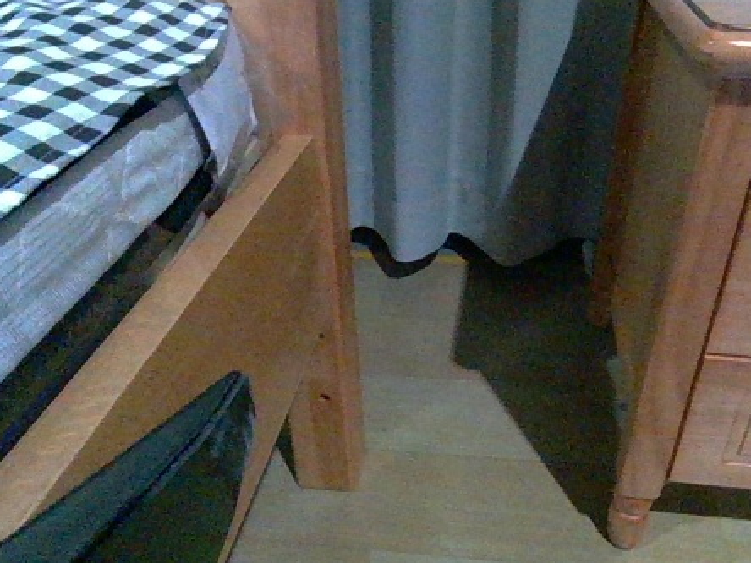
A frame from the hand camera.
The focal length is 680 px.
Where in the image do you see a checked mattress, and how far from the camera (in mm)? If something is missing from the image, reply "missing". (44, 85), 296 mm
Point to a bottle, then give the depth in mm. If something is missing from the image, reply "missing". missing
